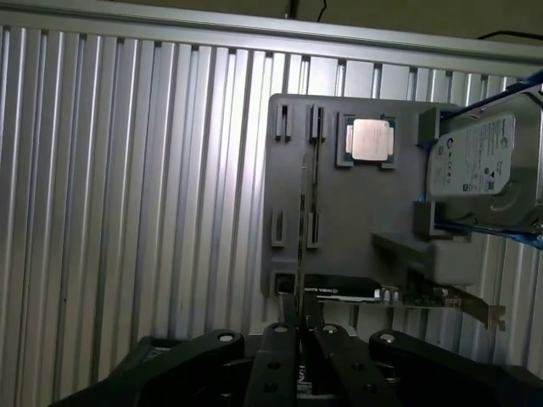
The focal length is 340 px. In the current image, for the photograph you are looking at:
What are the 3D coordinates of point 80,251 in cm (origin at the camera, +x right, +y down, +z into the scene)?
(-20.6, 4.8, 35.7)

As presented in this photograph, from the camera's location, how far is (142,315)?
1.184 feet

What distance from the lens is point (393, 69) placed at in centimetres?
36.2

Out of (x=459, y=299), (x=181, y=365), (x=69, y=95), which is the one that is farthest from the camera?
(x=69, y=95)

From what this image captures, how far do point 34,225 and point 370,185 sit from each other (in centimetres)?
36.3

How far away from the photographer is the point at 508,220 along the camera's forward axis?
9.36 inches

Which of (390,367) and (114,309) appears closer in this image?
(390,367)

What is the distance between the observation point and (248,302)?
365 mm

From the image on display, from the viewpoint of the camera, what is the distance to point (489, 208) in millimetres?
256

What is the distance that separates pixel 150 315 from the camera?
1.186 feet

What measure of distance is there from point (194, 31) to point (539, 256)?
0.46 meters

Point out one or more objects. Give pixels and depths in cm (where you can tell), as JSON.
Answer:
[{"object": "grey tray", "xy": [356, 220], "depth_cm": 35.7}, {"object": "ram", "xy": [303, 213]}, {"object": "green expansion card", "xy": [407, 295], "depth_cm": 29.5}]

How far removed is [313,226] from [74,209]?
0.838 ft

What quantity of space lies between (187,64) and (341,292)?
0.28 meters

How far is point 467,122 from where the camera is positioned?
289 mm

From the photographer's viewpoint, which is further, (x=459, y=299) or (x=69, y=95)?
(x=69, y=95)

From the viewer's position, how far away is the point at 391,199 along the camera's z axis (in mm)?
357

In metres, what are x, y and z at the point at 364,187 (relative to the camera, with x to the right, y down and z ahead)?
(0.099, -0.021, 0.355)
